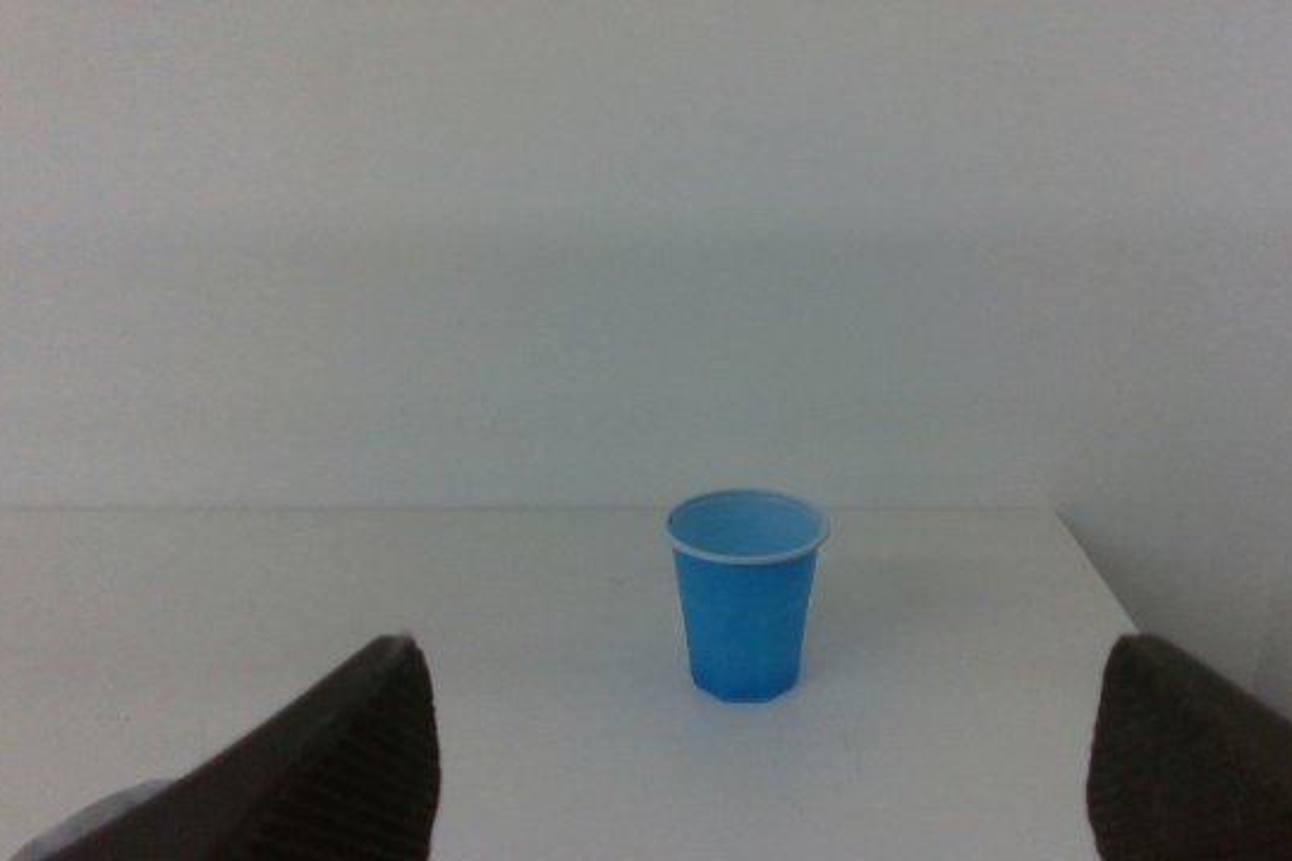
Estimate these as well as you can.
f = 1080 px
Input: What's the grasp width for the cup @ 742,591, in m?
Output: 0.055m.
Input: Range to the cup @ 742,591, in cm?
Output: 45.0cm.
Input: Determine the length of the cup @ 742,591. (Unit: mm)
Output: 95mm.
